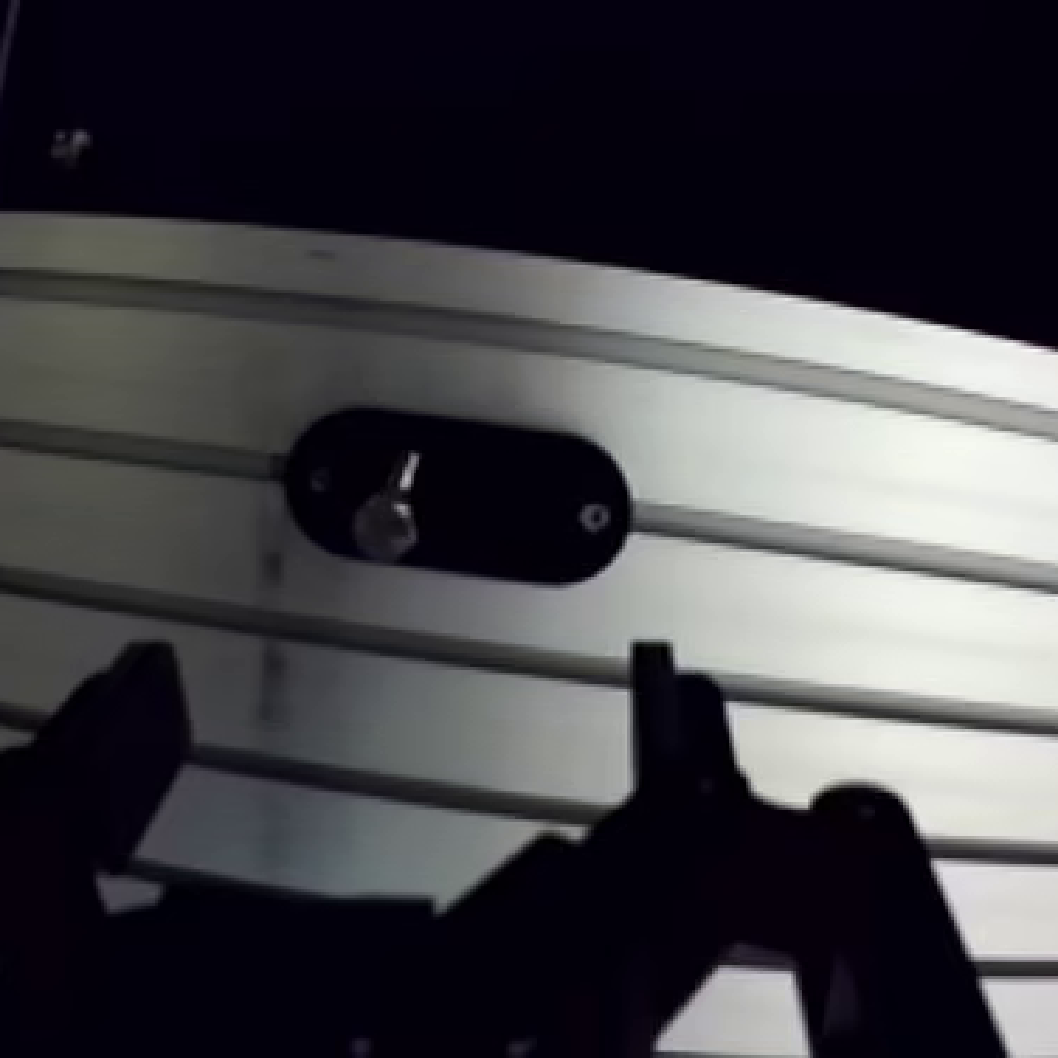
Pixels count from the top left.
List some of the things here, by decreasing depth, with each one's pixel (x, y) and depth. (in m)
1. black oval plate: [519, 505]; 0.317 m
2. metal bolt: [384, 527]; 0.276 m

